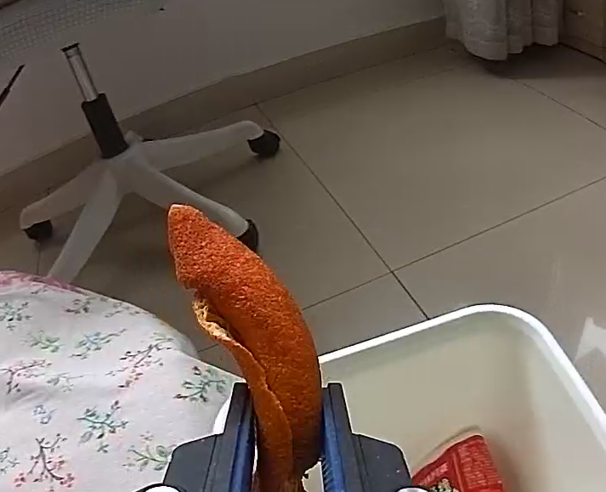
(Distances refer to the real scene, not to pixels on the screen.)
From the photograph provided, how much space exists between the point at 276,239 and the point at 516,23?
844 mm

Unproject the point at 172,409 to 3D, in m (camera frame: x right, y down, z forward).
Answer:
(-0.088, 0.110, 0.334)

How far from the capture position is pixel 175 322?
789 mm

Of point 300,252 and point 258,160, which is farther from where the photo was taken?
point 258,160

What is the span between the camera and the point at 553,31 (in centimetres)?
119.5

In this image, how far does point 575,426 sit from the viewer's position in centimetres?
27.8

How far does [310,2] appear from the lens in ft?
4.174

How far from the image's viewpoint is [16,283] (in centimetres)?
51.0

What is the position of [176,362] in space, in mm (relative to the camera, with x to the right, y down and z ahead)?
(-93, 85, 372)

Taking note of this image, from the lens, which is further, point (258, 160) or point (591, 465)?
point (258, 160)

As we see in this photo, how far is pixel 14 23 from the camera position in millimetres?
528

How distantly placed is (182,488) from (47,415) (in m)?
0.337

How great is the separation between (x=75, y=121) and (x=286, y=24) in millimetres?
597

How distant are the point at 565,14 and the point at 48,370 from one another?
1.464 metres

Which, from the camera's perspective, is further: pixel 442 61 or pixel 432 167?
pixel 442 61

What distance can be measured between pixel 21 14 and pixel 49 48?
0.061 m

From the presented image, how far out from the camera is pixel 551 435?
31.6 centimetres

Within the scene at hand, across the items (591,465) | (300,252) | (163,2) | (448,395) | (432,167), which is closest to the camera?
(591,465)

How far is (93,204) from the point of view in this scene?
2.893ft

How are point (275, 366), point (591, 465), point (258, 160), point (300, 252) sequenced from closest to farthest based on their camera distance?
point (275, 366) < point (591, 465) < point (300, 252) < point (258, 160)

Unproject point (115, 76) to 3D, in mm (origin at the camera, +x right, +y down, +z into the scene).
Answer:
(-467, -431, 1210)

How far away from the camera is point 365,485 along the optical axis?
0.080 metres

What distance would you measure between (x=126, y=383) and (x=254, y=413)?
0.938 ft
